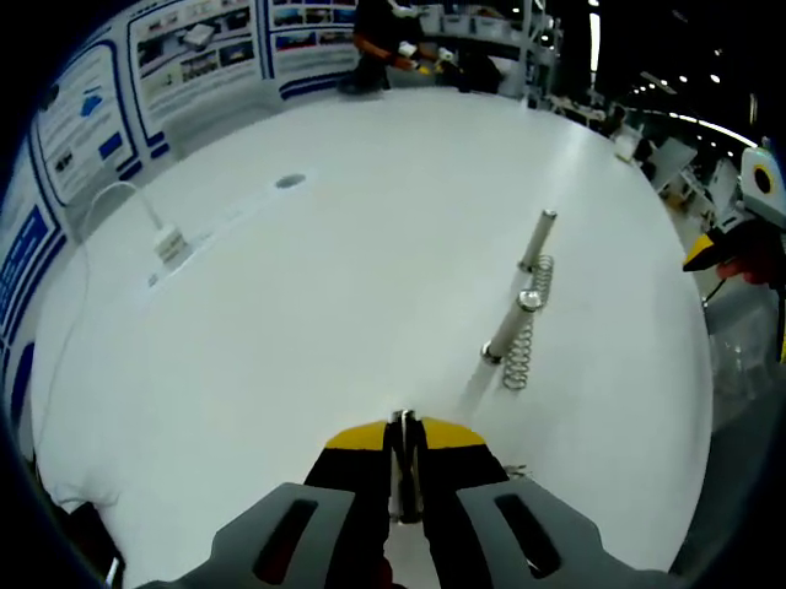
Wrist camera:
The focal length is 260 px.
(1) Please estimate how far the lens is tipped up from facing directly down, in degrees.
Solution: 38
